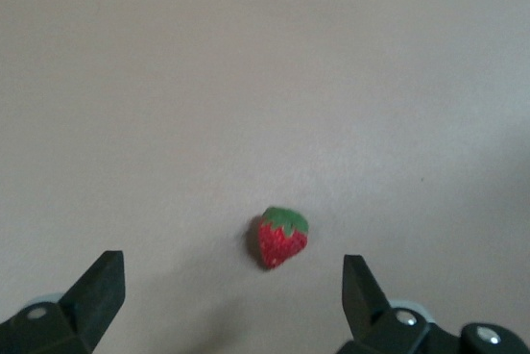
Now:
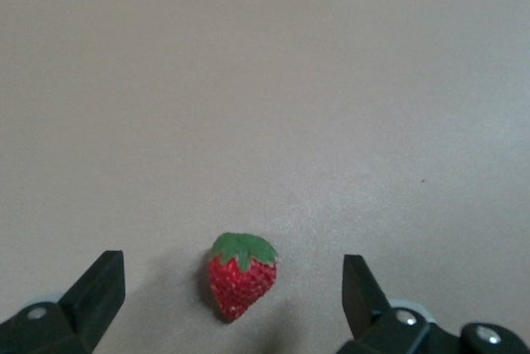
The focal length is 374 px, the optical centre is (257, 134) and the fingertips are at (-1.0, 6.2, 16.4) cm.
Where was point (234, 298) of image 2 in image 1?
[277, 254]
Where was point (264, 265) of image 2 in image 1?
[301, 234]
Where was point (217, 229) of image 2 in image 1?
[264, 202]
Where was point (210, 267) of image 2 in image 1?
[261, 231]
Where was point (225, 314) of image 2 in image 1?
[267, 264]
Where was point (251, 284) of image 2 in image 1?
[291, 246]
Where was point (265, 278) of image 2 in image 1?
[300, 243]
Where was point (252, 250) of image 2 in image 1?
[294, 223]
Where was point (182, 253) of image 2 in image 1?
[237, 217]
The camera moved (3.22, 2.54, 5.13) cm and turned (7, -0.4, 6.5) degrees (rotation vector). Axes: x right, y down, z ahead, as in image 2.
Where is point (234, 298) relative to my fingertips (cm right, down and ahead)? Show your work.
Same point in image 1: (277, 254)
Lens distortion: small
Without the rotation = (277, 254) rotated by (-7, 0.4, -6.5) degrees = (297, 303)
Shift in x = 297 - 234 = 63 px
Pixels from centre = 297 - 257 = 40 px
Depth = (focal length * move right - pixels from centre * move ahead) / shift = (374 * 3.22 - 40 * 5.13) / 63 = (1204.28 - 205.2) / 63 = 999.08 / 63 = 15.9 cm
Right of the camera = (x - centre x) * depth / focal length = (234 - 257) * 15.9 / 374 = -1.0 cm
Down from the camera = (y - centre y) * depth / focal length = (298 - 134) * 15.9 / 374 = 7.0 cm
Offset = (right, down, depth) - fingertips = (-1.0, 7.0, 15.9) - (-1.0, 6.2, 16.4) = (0.0, 0.8, -0.5) cm
Would the fingertips close on that exact spot? yes
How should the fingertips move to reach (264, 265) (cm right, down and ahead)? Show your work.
Same point in image 1: (301, 234)
Lens distortion: small
Without the rotation = (301, 234) rotated by (-7, 0.4, -6.5) degrees = (320, 279)
Shift in x = 320 - 264 = 56 px
Pixels from centre = 320 - 257 = 63 px
Depth = (focal length * move right - pixels from centre * move ahead) / shift = (374 * 3.22 - 63 * 5.13) / 56 = (1204.28 - 323.19) / 56 = 881.09 / 56 = 15.7 cm
Right of the camera = (x - centre x) * depth / focal length = (264 - 257) * 15.7 / 374 = 0.3 cm
Down from the camera = (y - centre y) * depth / focal length = (265 - 134) * 15.7 / 374 = 5.5 cm
Offset = (right, down, depth) - fingertips = (0.3, 5.5, 15.7) - (-1.0, 6.2, 16.4) = (1.3, -0.7, -0.7) cm
Would the fingertips close on that exact spot? yes
